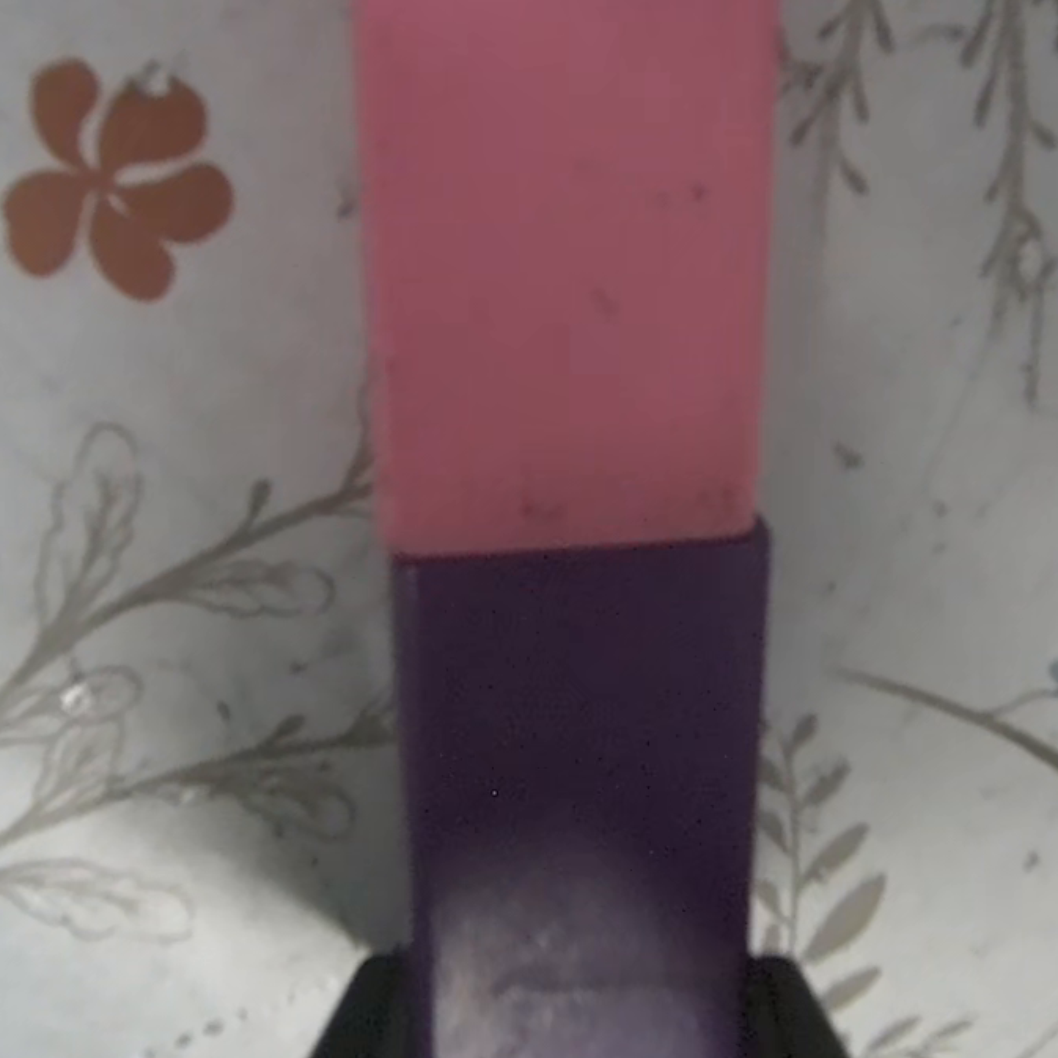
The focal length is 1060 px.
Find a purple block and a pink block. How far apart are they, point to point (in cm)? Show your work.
Purple block: pixel (574, 657), depth ≈ 7.8 cm
Pink block: pixel (532, 225), depth ≈ 7.0 cm
Gap across the image ≈ 2.9 cm
Depth gap = 7.8 - 7.0 = 0.8 cm
Total distance = √(gap across the image² + depth gap²) = √(2.9² + 0.8²) = 3.0 cm
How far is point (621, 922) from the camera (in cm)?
8.4
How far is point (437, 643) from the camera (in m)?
0.076
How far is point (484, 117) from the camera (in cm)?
6.8
